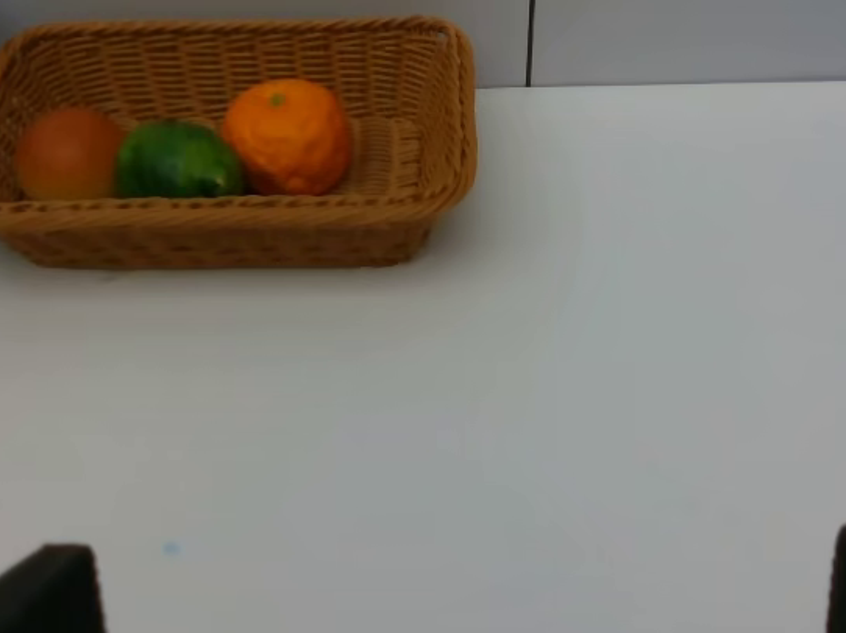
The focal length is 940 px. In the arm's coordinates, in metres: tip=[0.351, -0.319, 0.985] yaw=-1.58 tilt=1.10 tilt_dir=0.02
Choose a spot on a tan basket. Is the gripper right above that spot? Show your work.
Tan basket: pixel (219, 234)
Going straight down, the gripper lands: below the picture
Error right in the picture ~ -0.132 m
Error up in the picture ~ 0.325 m
Picture right, in the arm's axes = (cos(yaw), sin(yaw)) = (cos(-1.58), sin(-1.58)) = (-0.009, -1.000)
Picture up, in the arm's axes = (-sin(yaw), cos(yaw)) = (1.000, -0.009)
Move = error right * picture right + error up * picture up = -0.132 * (-0.009, -1.000) + 0.325 * (1.000, -0.009) = (0.326, 0.129) m
New position = tip + move = (0.351, -0.319) + (0.326, 0.129) = (0.677, -0.190) m
Distance to move = sqrt(0.326**2 + 0.129**2) = 0.351 m
Lined up (within 0.02 m)? 0.351 >= 0.02, so no
